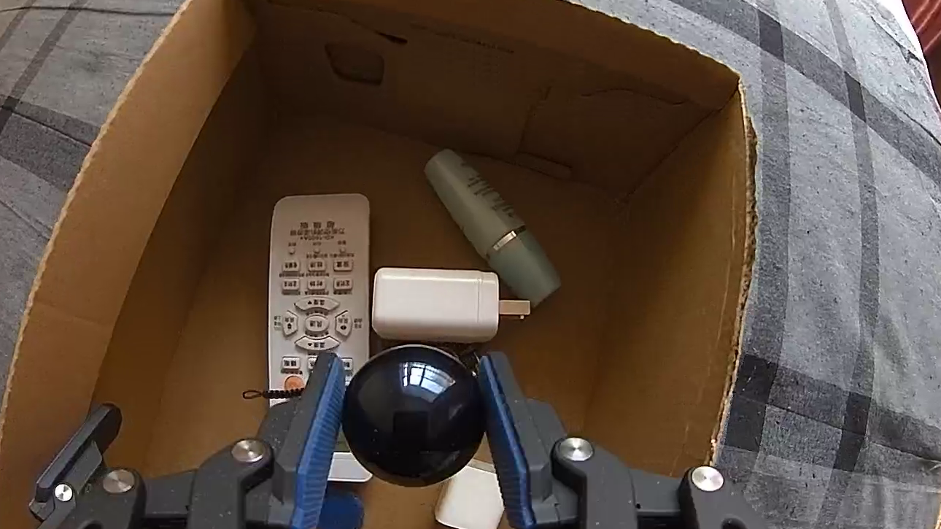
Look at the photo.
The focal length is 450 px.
With the gripper opened to 0.045 meters, will the white charger seen at (414,301) fit between the fingers? (yes/no)
Answer:
yes
If I'm looking through this camera, how far away is the white remote?
Answer:
roughly 0.197 meters
What is the maximum extent of the white charger seen at (414,301)?
Answer:
roughly 0.067 meters
Find the distance between the white charger seen at (414,301) and the camera.
Answer:
roughly 0.175 meters
